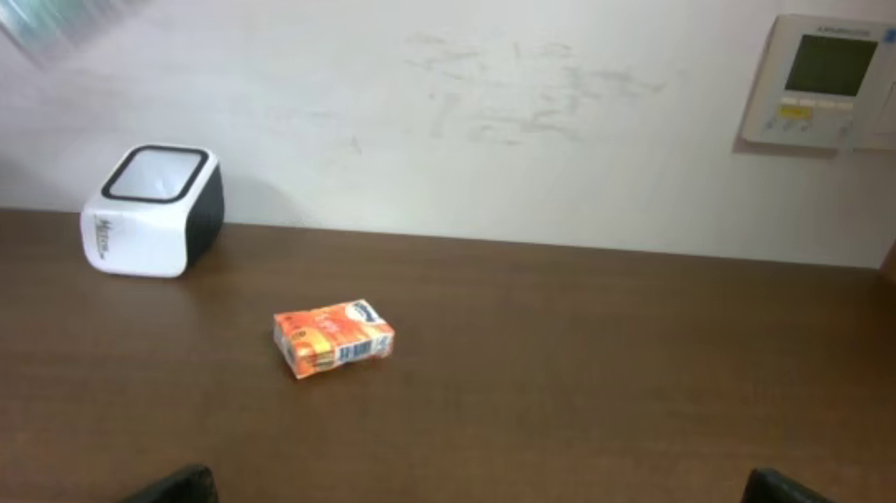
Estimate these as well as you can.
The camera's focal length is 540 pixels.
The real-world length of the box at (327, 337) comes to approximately 8 centimetres.
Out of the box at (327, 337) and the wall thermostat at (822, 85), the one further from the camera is the wall thermostat.
